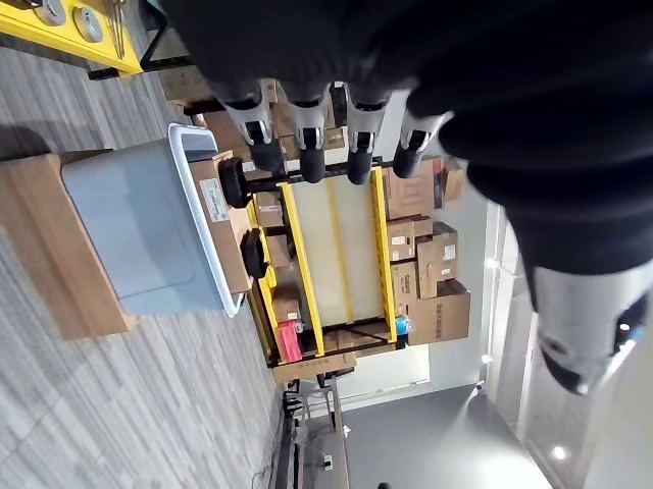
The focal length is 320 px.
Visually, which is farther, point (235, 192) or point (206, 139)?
point (206, 139)

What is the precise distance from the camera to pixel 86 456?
33.12 inches

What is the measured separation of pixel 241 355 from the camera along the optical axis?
7.439 feet

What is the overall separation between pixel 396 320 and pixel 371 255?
2.138 feet

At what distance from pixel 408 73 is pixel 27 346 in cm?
101.1

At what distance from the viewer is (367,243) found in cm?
298.5

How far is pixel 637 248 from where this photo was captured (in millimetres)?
140

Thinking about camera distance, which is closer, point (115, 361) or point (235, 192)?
point (235, 192)

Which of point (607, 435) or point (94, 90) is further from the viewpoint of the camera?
point (607, 435)

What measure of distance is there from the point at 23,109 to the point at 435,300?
2850mm

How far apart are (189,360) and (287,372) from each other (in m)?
1.76

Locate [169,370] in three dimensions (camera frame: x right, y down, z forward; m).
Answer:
(-0.677, 0.443, 1.332)

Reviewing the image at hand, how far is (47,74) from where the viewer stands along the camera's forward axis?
95.0 cm

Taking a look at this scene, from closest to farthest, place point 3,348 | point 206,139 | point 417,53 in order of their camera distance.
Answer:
point 417,53 < point 3,348 < point 206,139

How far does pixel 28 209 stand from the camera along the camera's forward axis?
0.76 metres

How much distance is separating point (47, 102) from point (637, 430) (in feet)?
12.06

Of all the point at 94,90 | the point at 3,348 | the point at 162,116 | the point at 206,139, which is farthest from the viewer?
the point at 162,116

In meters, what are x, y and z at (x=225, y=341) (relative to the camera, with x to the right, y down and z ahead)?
(-0.673, 0.492, 2.014)

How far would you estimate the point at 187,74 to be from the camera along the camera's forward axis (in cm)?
177.0

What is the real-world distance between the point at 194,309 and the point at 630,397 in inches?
117.89

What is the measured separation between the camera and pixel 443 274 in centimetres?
283.5

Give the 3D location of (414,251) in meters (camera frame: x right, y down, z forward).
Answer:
(0.696, -0.109, 2.700)

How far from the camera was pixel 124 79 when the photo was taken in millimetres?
1402
